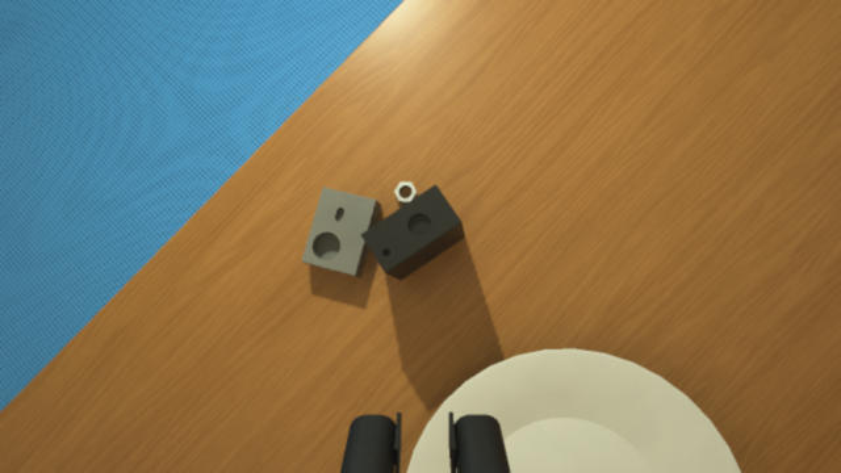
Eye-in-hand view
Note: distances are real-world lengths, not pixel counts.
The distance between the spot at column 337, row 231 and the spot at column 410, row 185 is 7.0 cm.
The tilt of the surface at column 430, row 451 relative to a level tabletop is 20 deg.
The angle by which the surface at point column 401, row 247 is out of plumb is 90 deg.
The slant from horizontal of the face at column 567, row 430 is 0 deg.
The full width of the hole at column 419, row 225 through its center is 1.6 cm.
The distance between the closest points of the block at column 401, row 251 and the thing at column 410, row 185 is 1.6 cm.
